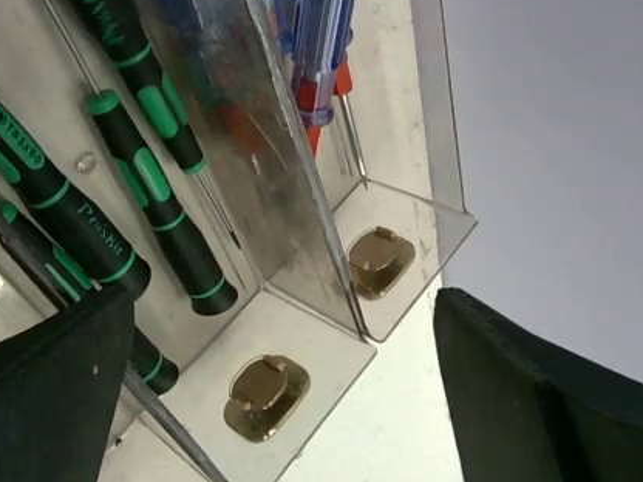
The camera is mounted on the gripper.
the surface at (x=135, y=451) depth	24 cm
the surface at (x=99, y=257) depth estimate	19 cm
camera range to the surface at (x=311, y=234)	22 cm
